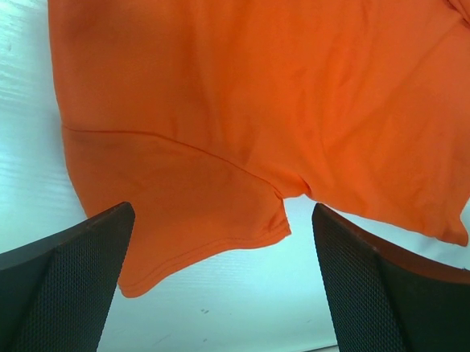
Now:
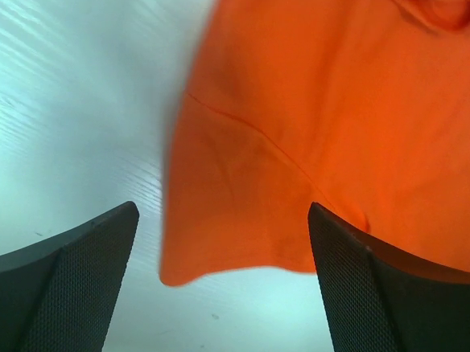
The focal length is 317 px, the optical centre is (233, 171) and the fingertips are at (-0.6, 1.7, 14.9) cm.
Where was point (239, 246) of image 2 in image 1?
[186, 243]
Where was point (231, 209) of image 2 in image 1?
[161, 212]
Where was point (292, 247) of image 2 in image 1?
[238, 227]
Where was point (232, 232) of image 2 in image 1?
[173, 232]
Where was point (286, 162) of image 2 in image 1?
[192, 153]
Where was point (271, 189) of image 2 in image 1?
[191, 181]
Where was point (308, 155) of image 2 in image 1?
[211, 139]
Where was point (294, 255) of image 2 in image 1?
[243, 234]
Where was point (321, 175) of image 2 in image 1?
[233, 153]
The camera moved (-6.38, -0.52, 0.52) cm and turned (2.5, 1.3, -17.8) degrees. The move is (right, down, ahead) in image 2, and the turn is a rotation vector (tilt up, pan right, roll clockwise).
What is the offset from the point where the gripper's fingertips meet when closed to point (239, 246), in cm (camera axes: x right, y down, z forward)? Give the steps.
In image 1: (186, 243)
Lens distortion: small
With the camera's turn undone = (186, 243) rotated by (-2.5, -1.3, 17.8) degrees = (156, 239)
Disparity in x = 156 - 239 = -83 px
Pixels from centre = 156 - 233 = -77 px
Depth = (focal length * move right - pixels from centre * move ahead) / disparity = (317 * (-6.38) - (-77) * 0.52) / (-83) = (-2022.46 - (-40.04)) / (-83) = -1982.42 / (-83) = 23.9 cm
Right of the camera = (x - centre x) * depth / focal length = (239 - 233) * 23.9 / 317 = 0.5 cm
Down from the camera = (y - centre y) * depth / focal length = (246 - 171) * 23.9 / 317 = 5.7 cm
From the fingertips = (right, down, depth) - fingertips = (0.5, 5.7, 23.9) - (-0.6, 1.7, 14.9) = (1.1, 4.0, 9.0) cm
Between the fingers? no
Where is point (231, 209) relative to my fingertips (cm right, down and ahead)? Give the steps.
In image 1: (161, 212)
Lens distortion: small
With the camera's turn undone = (161, 212) rotated by (-2.5, -1.3, 17.8) degrees = (142, 201)
Disparity in x = 142 - 231 = -89 px
Pixels from centre = 142 - 233 = -91 px
Depth = (focal length * move right - pixels from centre * move ahead) / disparity = (317 * (-6.38) - (-91) * 0.52) / (-89) = (-2022.46 - (-47.32)) / (-89) = -1975.14 / (-89) = 22.2 cm
Right of the camera = (x - centre x) * depth / focal length = (231 - 233) * 22.2 / 317 = -0.1 cm
Down from the camera = (y - centre y) * depth / focal length = (209 - 171) * 22.2 / 317 = 2.7 cm
From the fingertips = (right, down, depth) - fingertips = (-0.1, 2.7, 22.2) - (-0.6, 1.7, 14.9) = (0.5, 1.0, 7.3) cm
Between the fingers? no
